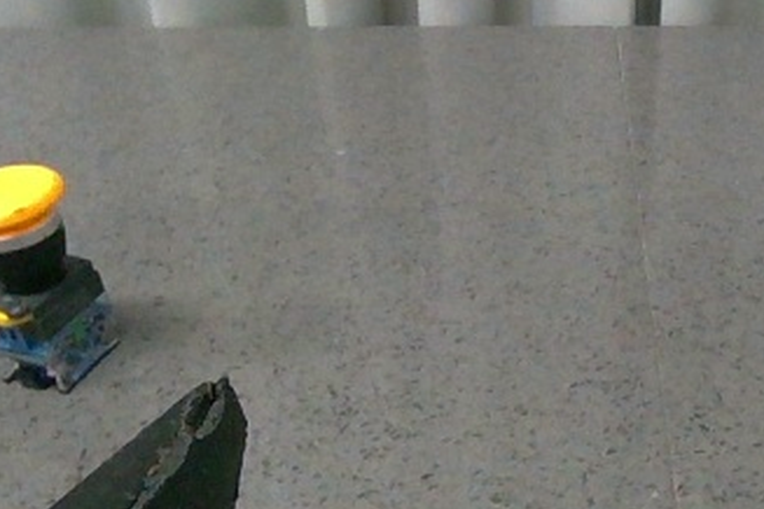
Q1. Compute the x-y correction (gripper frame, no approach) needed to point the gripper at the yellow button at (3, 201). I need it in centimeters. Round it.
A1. Left by 18 cm and down by 9 cm.

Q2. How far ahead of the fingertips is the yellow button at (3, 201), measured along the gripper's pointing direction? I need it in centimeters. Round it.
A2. Approx. 19 cm.

